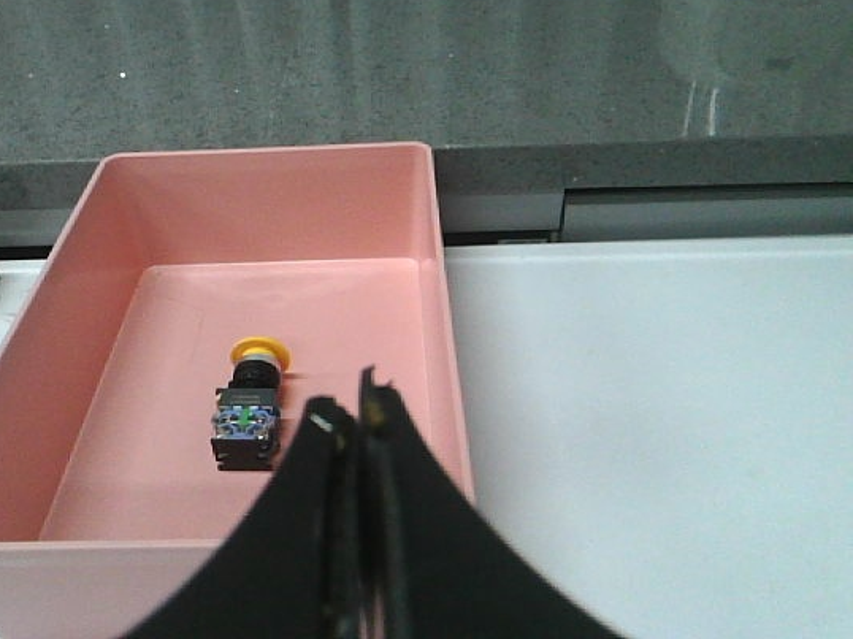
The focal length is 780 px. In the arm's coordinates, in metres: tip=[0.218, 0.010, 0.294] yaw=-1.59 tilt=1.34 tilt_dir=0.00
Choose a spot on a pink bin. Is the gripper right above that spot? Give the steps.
Pink bin: pixel (76, 497)
Where the gripper would land: below the picture
Offset right in the picture ~ -0.182 m
Offset up in the picture ~ 0.214 m
Picture right, in the arm's axes = (cos(yaw), sin(yaw)) = (cos(-1.59), sin(-1.59)) = (-0.019, -1.000)
Picture up, in the arm's axes = (-sin(yaw), cos(yaw)) = (1.000, -0.019)
Move = offset right * picture right + offset up * picture up = -0.182 * (-0.019, -1.000) + 0.214 * (1.000, -0.019) = (0.217, 0.178) m
Target = tip + move = (0.218, 0.010) + (0.217, 0.178) = (0.435, 0.188) m
Length of the move = sqrt(0.217**2 + 0.178**2) = 0.281 m
Lined up (within 0.02 m)? 0.281 >= 0.02, so no
